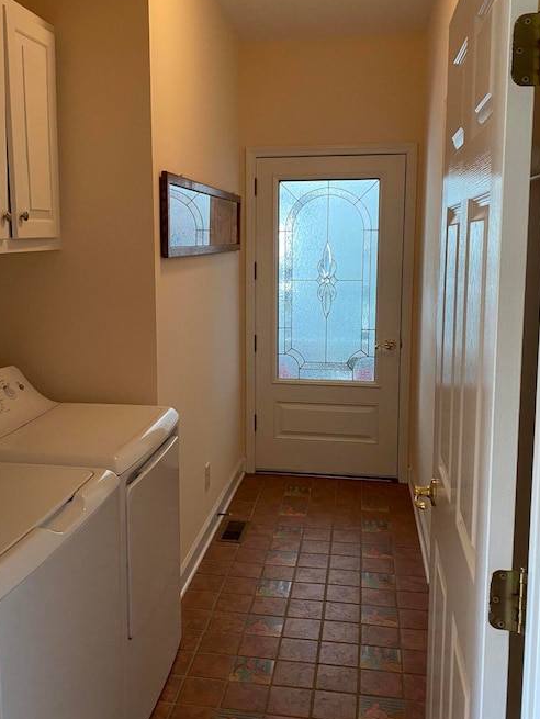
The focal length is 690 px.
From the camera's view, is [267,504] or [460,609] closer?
[460,609]

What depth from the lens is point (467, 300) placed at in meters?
1.25

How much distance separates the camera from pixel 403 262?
417 centimetres

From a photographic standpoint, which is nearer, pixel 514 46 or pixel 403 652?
pixel 514 46

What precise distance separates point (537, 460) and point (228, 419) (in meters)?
3.21

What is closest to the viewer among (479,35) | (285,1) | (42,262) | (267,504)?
(479,35)

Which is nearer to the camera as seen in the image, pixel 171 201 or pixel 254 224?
pixel 171 201

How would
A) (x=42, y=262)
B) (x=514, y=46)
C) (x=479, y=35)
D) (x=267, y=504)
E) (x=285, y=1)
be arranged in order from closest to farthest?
(x=514, y=46), (x=479, y=35), (x=42, y=262), (x=285, y=1), (x=267, y=504)

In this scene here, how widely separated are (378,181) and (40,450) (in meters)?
2.84

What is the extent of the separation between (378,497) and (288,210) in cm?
181

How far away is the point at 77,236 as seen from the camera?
2521 millimetres

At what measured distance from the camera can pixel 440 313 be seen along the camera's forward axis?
5.38 feet

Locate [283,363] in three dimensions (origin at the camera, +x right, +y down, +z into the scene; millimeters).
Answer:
(86, 26, 4431)

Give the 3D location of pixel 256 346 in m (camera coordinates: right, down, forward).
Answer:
(-0.09, -0.09, 4.43)

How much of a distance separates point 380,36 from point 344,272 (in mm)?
1371

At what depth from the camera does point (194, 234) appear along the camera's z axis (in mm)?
3024

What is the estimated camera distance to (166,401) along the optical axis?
271cm

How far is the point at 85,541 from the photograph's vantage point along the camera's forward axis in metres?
1.66

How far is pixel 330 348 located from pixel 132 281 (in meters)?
2.05

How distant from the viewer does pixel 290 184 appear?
13.9 ft

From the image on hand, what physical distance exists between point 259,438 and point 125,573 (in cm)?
257

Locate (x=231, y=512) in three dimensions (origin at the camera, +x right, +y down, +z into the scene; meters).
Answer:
(-0.22, 0.85, 3.90)

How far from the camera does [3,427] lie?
7.28ft
